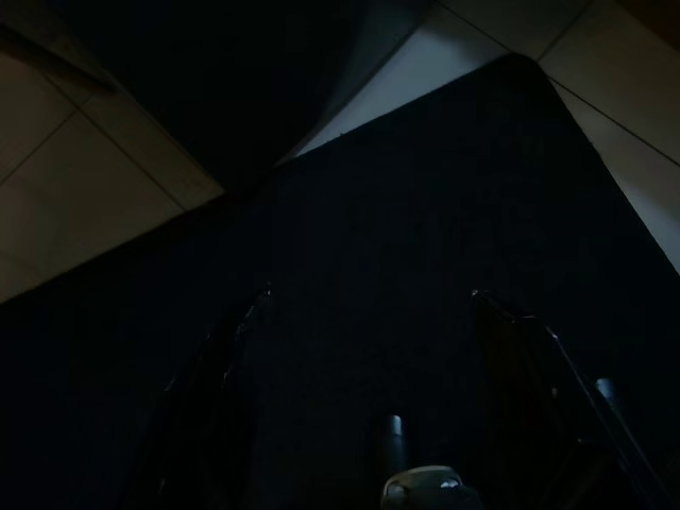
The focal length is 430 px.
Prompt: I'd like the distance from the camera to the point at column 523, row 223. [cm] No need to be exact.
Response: 62 cm

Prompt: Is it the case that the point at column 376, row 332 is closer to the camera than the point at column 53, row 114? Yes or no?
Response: yes

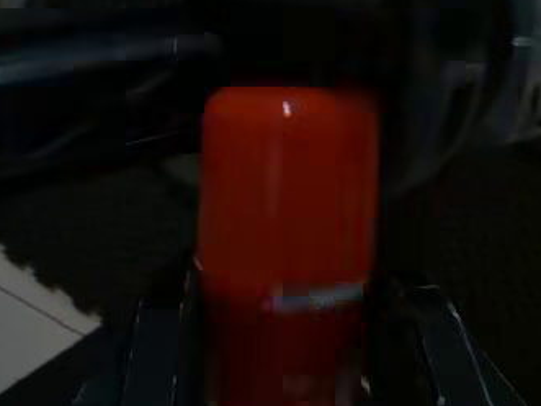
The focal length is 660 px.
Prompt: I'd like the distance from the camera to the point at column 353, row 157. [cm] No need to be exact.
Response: 9 cm

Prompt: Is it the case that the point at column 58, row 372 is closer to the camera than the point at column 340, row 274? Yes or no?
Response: no

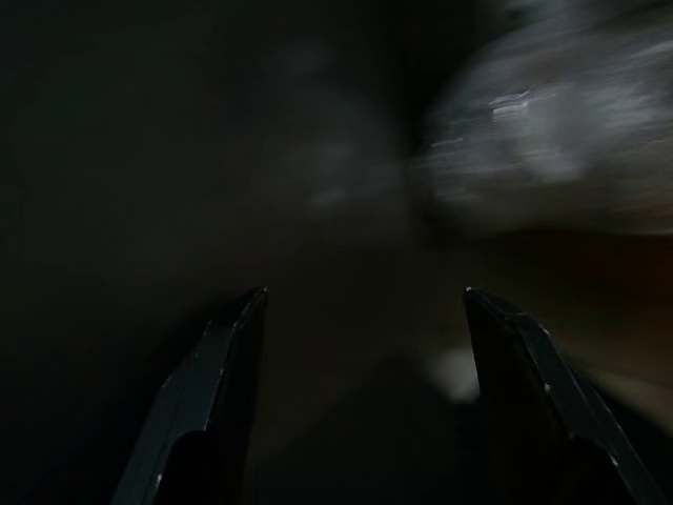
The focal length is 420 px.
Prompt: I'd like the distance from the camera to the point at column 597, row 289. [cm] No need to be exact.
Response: 93 cm

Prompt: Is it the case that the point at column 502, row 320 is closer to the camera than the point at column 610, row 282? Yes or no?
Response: yes

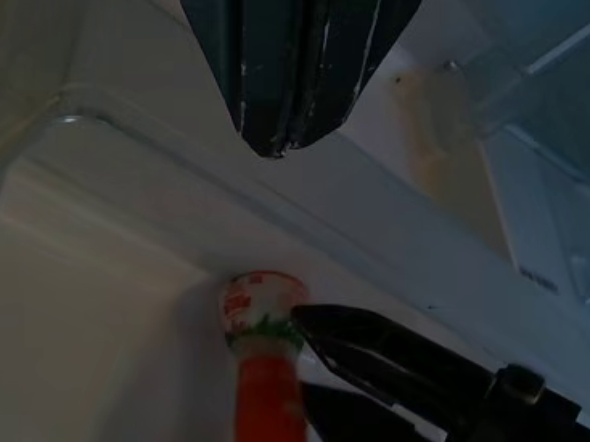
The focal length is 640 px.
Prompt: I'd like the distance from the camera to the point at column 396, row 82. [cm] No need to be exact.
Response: 61 cm

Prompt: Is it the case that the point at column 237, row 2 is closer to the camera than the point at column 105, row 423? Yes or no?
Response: yes

